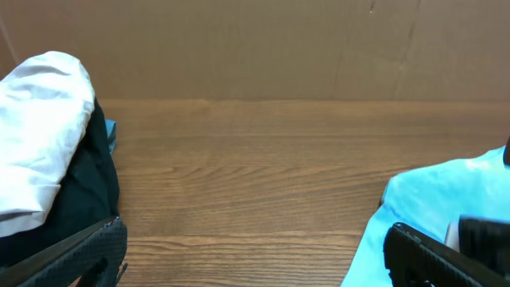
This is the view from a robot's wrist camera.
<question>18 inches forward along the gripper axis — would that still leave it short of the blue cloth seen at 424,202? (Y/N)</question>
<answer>N.</answer>
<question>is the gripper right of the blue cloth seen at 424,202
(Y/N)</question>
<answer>N.</answer>
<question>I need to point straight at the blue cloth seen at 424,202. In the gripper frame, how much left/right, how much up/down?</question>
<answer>8.0 inches to the right, 5.7 inches down.</answer>
